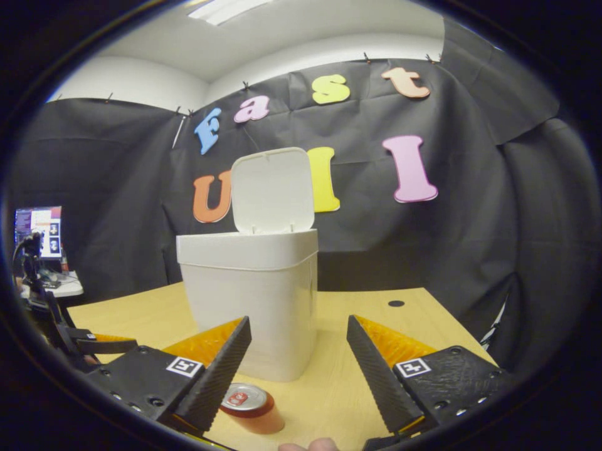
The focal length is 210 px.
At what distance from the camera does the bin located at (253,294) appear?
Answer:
around 227 mm
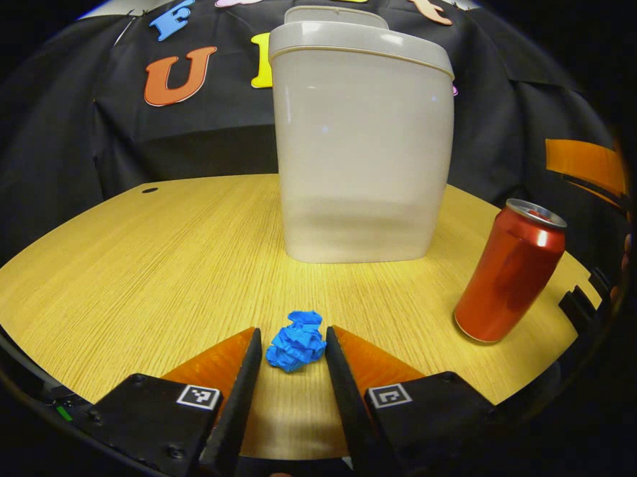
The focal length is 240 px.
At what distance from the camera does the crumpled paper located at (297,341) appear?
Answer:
around 125 mm
